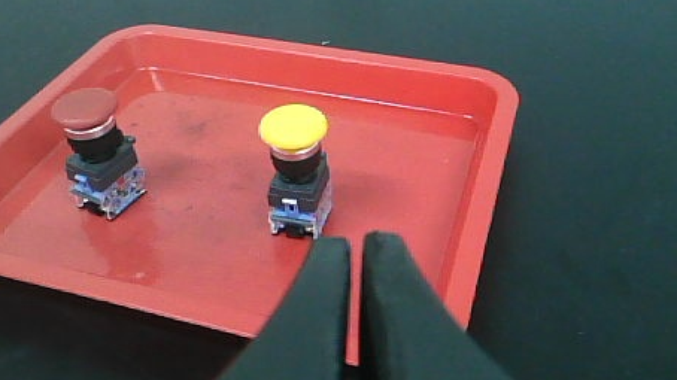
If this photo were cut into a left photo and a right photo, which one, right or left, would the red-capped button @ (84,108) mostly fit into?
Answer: Left
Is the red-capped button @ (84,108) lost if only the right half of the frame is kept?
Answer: Yes
